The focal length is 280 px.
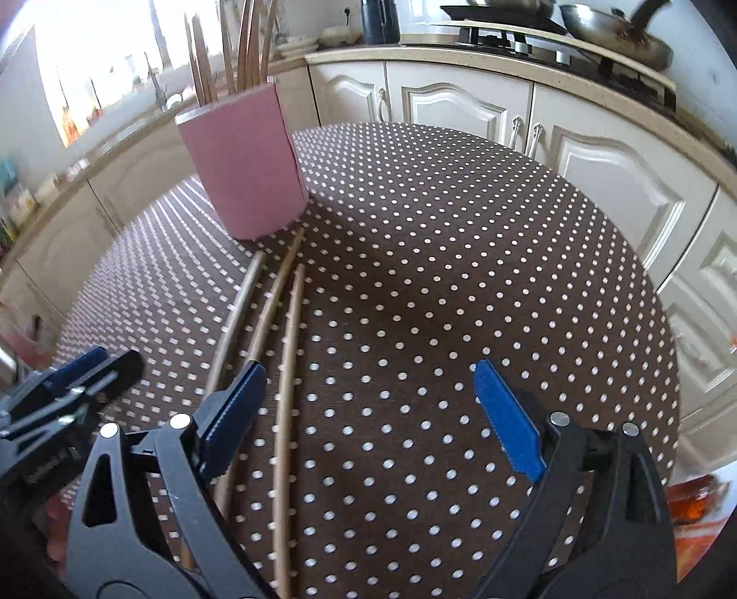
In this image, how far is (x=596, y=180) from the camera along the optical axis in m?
0.394

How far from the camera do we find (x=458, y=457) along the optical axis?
0.102 meters

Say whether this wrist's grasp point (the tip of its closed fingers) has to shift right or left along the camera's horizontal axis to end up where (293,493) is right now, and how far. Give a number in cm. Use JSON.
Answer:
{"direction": "left", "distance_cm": 3.6}

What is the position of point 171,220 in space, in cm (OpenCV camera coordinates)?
(-23.2, -7.3, 26.4)

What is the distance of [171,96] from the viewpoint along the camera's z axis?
2.879ft

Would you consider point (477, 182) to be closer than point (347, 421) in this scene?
No

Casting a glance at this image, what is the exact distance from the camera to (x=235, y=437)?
0.074 m

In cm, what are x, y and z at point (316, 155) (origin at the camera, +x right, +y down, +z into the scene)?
(-6.2, -14.5, 29.9)

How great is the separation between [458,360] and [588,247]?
14.2 centimetres

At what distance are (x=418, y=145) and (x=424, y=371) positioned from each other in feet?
0.833

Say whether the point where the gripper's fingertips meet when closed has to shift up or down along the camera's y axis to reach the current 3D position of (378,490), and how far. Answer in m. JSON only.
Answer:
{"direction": "down", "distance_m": 0.051}

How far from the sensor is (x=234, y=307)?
0.167 metres

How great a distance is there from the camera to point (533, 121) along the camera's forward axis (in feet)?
1.416

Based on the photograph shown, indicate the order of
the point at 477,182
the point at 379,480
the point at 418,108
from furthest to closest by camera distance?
1. the point at 418,108
2. the point at 477,182
3. the point at 379,480

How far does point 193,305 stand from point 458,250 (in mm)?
187

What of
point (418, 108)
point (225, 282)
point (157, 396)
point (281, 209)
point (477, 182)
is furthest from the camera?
point (418, 108)

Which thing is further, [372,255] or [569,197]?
[569,197]

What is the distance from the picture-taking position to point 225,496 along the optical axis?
92 millimetres

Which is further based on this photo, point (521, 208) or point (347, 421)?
point (521, 208)

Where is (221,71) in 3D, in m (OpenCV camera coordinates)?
(-0.732, -1.039, 0.954)

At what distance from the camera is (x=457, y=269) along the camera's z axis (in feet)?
0.552

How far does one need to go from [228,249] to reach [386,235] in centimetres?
12.7

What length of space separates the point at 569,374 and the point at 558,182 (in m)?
0.198

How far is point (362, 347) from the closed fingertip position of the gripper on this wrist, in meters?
0.016

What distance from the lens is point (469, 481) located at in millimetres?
94

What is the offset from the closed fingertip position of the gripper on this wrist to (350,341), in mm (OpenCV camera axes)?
(-12, -6, 17)

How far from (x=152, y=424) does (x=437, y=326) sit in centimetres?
18.1
